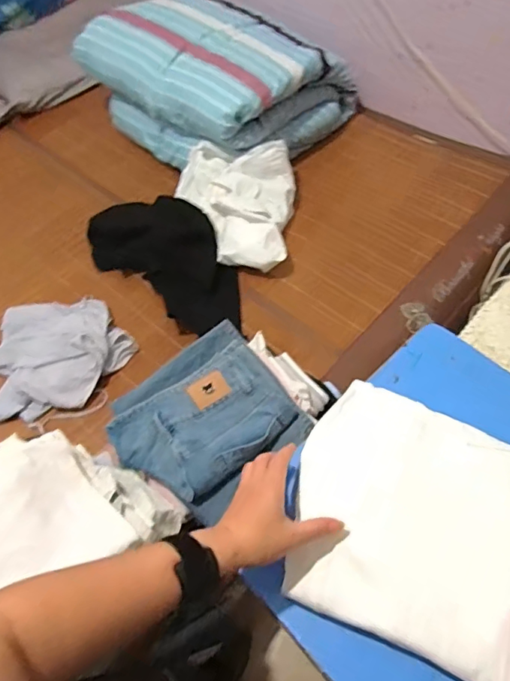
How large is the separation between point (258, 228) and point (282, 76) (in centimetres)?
37.0

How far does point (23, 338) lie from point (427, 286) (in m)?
0.918

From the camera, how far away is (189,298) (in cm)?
123.6

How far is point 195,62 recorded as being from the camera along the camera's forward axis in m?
1.246

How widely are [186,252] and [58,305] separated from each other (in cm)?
32.6

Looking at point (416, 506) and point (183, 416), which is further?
point (183, 416)

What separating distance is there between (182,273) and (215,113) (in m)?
0.392

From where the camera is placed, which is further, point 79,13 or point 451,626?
point 79,13

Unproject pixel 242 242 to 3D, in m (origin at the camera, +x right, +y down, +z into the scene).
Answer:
(-0.029, -0.230, 1.178)

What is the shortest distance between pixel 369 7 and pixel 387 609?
1415 millimetres

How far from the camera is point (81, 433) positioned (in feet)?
3.423

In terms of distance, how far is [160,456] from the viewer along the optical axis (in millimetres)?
802

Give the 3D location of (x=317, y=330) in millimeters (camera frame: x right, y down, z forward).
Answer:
(140, -23, 1122)

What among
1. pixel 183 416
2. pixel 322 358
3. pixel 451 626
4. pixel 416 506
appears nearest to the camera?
pixel 451 626

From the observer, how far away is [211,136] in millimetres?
1228

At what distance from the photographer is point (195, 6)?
1.434 m

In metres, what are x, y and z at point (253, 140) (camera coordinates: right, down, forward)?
(-0.003, -0.506, 1.258)

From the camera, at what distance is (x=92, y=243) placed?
129.8 cm

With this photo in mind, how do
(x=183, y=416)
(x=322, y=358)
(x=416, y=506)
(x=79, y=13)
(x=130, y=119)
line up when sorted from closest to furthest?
(x=416, y=506) → (x=183, y=416) → (x=322, y=358) → (x=130, y=119) → (x=79, y=13)

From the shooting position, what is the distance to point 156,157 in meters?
1.464

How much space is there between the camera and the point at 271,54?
1.246 m

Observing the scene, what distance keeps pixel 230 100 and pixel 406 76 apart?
543mm

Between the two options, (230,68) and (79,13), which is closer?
(230,68)
